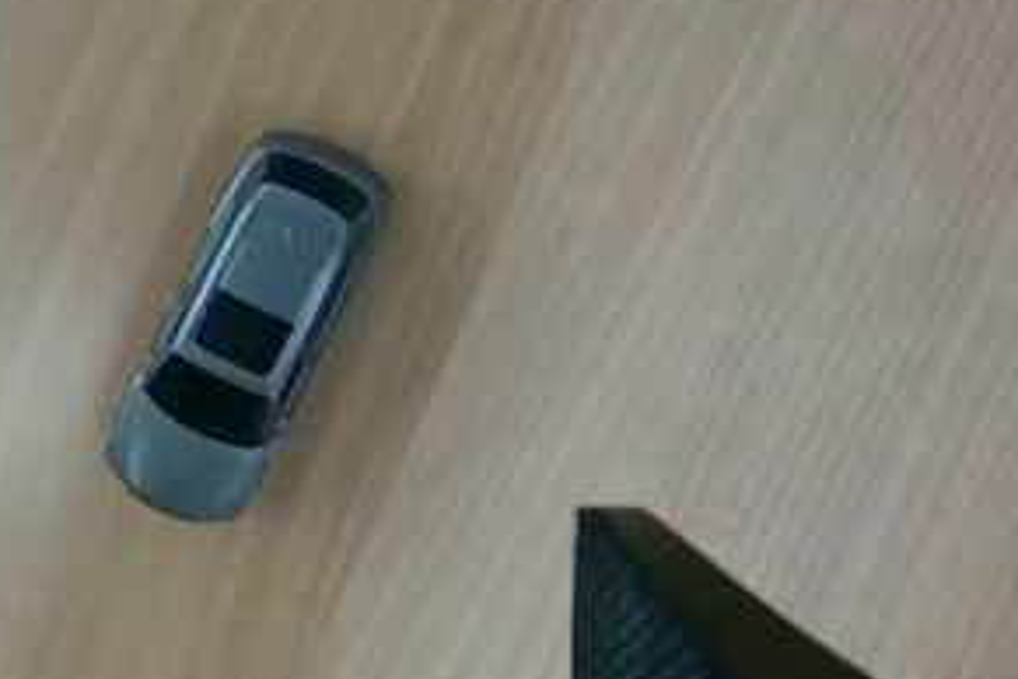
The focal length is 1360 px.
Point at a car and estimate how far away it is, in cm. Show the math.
Pixel: (288, 243)
Edges: (160, 508), (334, 148)
Size in pixels = √((334 − 160)² + (508 − 148)²) = 400 px
Real size ≈ 6.7 cm
Depth = focal length × real size ÷ size in pixels = 1360 × 6.7 ÷ 400 = 22.8 cm
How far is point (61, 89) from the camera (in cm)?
23.2
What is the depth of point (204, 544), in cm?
24.4
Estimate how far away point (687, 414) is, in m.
0.244
